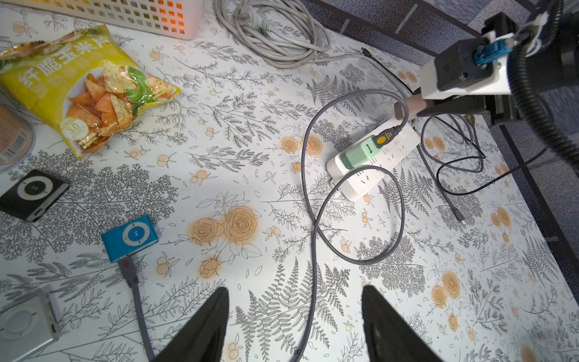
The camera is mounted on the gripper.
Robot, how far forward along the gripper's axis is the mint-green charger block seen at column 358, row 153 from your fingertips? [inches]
8.2 in
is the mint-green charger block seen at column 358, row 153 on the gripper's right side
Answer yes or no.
yes
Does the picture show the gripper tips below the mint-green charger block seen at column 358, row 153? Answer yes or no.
yes
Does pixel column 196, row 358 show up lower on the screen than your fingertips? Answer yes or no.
yes
